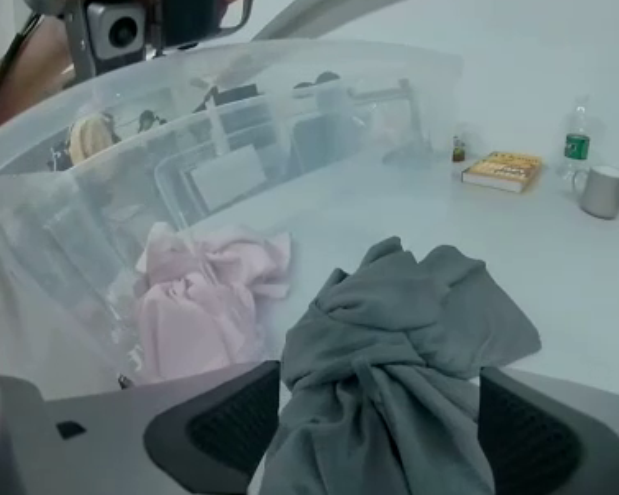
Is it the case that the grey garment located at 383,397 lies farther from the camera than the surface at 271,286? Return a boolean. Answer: false
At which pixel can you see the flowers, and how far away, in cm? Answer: This photo doesn't show any flowers.
